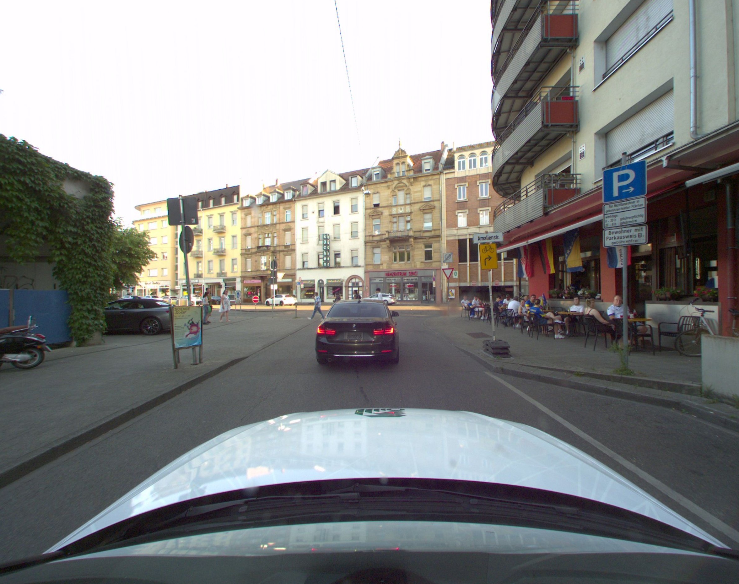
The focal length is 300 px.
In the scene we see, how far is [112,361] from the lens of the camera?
690cm

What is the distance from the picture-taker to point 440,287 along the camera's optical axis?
3855 centimetres

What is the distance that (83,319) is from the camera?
8.89 metres

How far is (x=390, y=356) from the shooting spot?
19.4ft

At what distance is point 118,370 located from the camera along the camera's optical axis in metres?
6.11

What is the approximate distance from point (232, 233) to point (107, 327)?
155ft

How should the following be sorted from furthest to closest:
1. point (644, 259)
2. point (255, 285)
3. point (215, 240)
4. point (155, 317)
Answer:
1. point (215, 240)
2. point (255, 285)
3. point (155, 317)
4. point (644, 259)

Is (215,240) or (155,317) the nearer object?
(155,317)

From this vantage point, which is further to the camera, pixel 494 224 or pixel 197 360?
pixel 494 224

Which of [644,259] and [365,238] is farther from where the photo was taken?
[365,238]

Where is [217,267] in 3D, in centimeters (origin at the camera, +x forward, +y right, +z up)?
(5445, -2682, 426)

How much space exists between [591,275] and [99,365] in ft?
46.2

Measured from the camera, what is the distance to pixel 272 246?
49.2 meters

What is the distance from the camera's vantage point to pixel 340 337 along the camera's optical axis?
19.6 ft

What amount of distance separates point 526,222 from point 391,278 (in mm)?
30742

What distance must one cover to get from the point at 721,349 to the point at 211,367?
8471 millimetres

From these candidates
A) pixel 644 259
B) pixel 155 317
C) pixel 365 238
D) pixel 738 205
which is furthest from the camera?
pixel 365 238

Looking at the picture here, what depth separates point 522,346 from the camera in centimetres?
812

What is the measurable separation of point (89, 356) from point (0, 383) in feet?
8.10

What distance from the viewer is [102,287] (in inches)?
370

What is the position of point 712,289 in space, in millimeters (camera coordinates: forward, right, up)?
(6225, 7198, 57)

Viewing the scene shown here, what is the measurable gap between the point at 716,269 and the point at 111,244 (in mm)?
15758

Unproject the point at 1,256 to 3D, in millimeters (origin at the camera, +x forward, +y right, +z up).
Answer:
(9010, -10574, 1002)
